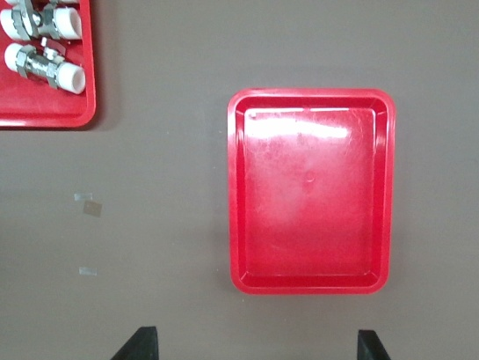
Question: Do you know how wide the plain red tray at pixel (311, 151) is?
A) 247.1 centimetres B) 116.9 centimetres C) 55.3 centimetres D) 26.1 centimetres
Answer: D

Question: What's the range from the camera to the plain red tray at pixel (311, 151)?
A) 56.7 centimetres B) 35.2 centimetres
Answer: A

